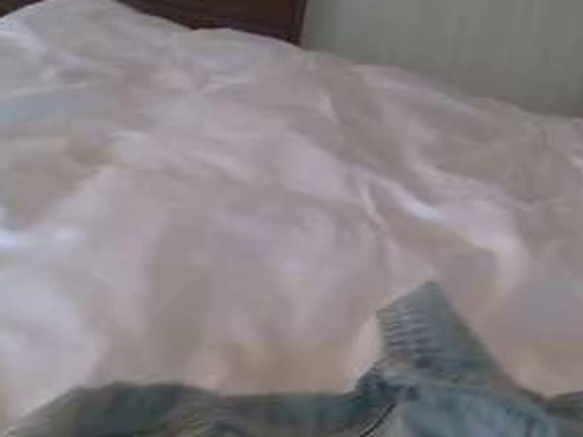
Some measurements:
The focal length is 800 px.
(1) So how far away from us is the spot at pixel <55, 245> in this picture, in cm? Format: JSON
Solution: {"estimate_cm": 48.8}
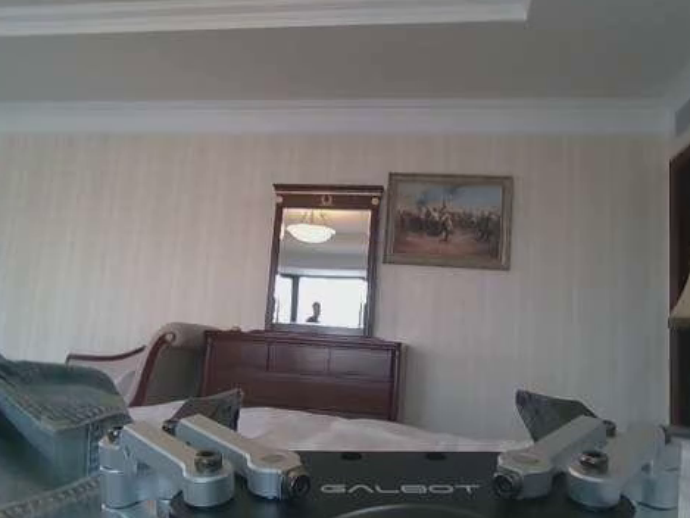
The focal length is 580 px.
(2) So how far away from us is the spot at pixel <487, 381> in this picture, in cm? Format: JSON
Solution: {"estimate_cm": 352.6}
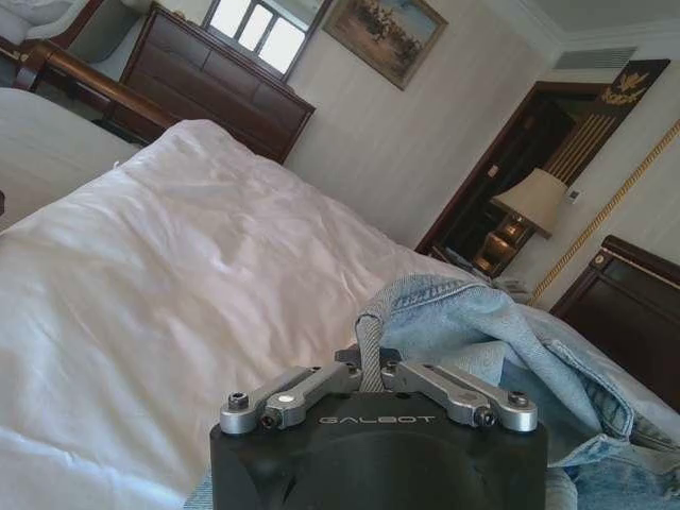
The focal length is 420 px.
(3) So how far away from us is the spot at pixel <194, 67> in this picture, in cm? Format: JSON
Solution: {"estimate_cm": 268.0}
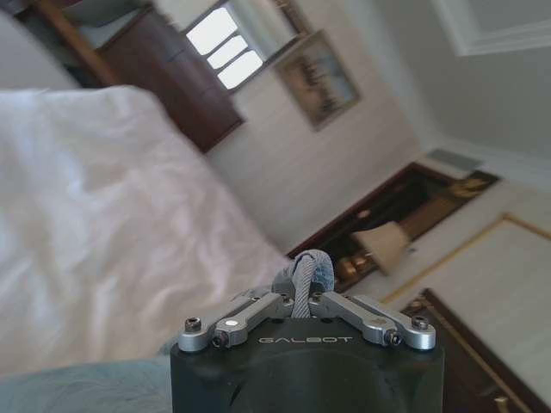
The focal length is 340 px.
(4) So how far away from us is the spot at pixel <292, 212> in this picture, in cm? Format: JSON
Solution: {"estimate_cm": 390.2}
